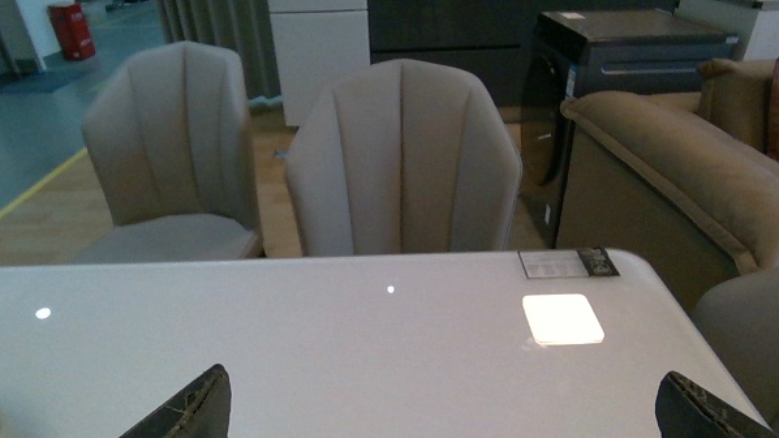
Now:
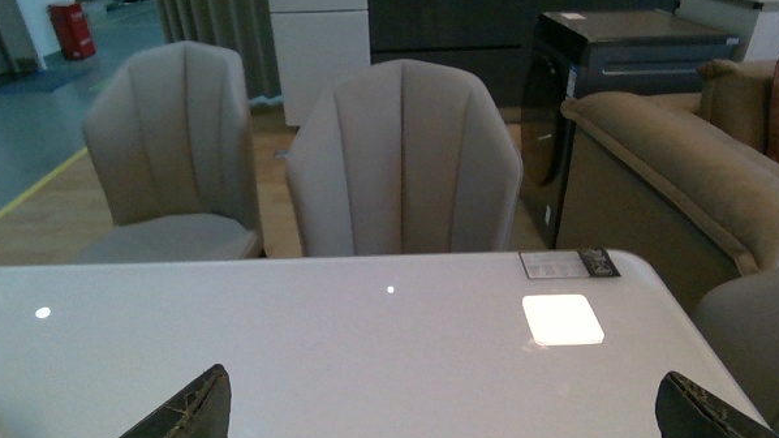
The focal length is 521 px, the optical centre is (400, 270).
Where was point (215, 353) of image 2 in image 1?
[215, 353]
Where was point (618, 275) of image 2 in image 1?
[617, 274]
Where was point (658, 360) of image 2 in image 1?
[658, 360]
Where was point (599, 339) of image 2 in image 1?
[599, 339]
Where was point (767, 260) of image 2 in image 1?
[767, 258]
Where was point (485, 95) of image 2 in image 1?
[484, 95]
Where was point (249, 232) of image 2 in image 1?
[249, 232]
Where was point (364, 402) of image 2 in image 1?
[363, 401]
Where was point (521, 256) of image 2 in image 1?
[520, 255]
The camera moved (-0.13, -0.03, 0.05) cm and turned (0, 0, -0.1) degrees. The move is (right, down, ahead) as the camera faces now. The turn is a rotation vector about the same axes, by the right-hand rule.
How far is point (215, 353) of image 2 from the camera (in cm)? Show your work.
Match in image 1: (215, 353)
Lens distortion: small
With the camera's turn undone = (215, 353) rotated by (0, 0, 0.1) degrees = (215, 353)
Parallax in x = 215 − 215 = 0 px, too small to triangulate
Depth by eye ≈ 64.2 cm
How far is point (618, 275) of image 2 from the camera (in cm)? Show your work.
Match in image 1: (617, 274)
Lens distortion: small
With the camera's turn undone = (617, 274) rotated by (0, 0, 0.1) degrees = (617, 274)
Parallax in x = 617 − 618 = -1 px, too small to triangulate
Depth by eye ≈ 77.1 cm
